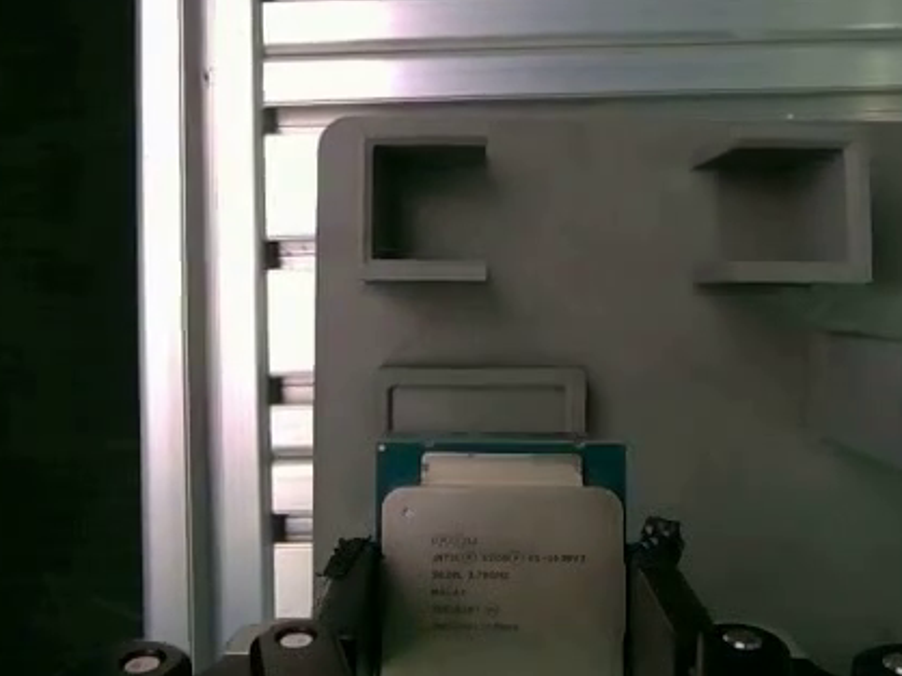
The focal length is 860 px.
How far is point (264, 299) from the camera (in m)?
0.253
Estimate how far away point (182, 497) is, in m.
0.249
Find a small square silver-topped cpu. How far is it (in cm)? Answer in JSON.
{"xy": [501, 571], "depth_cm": 14.9}
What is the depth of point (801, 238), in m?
0.235
